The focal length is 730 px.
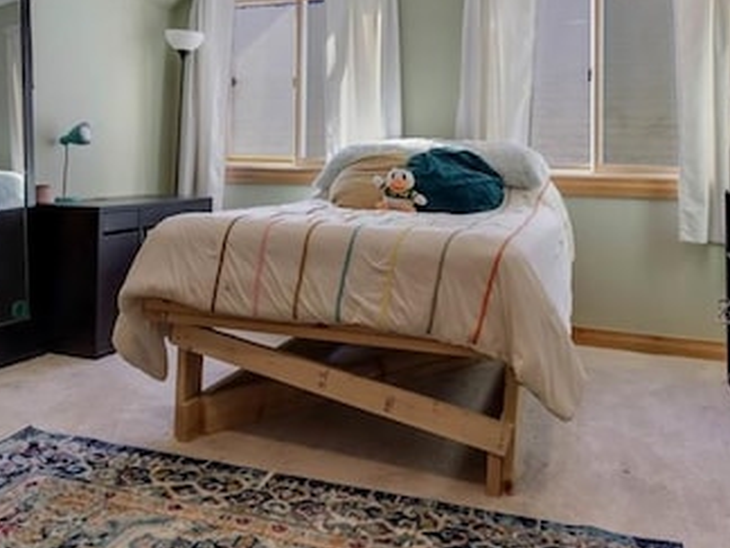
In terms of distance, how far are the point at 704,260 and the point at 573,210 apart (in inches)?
28.9

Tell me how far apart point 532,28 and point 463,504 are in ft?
9.56

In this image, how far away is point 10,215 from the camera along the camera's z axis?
378 centimetres

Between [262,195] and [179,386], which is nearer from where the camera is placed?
[179,386]

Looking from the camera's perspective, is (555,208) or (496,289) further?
(555,208)

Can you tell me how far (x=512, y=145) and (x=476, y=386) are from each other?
130 centimetres

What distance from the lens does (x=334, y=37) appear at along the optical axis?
4573 millimetres

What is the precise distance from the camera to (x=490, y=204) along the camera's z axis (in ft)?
11.2

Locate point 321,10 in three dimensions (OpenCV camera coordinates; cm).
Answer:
(-30, -178, 481)

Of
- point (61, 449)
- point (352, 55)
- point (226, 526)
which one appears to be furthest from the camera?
point (352, 55)

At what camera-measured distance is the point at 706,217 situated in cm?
403

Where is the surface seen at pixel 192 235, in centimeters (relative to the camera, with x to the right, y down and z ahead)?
(-62, -14, 259)

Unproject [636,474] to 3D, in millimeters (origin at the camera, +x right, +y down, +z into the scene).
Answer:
(907, 666, 2585)

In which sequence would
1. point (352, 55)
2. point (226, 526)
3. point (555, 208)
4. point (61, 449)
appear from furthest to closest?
1. point (352, 55)
2. point (555, 208)
3. point (61, 449)
4. point (226, 526)

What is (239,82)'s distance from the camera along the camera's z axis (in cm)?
503

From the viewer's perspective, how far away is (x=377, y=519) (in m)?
2.20

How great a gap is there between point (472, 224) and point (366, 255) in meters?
0.53

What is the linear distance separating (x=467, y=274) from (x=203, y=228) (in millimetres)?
962

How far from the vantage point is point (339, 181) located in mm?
3848

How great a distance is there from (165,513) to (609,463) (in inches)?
59.8

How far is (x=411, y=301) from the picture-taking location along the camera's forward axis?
2.29 m

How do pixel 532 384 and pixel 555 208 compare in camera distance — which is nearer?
pixel 532 384

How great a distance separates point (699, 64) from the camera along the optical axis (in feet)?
13.0
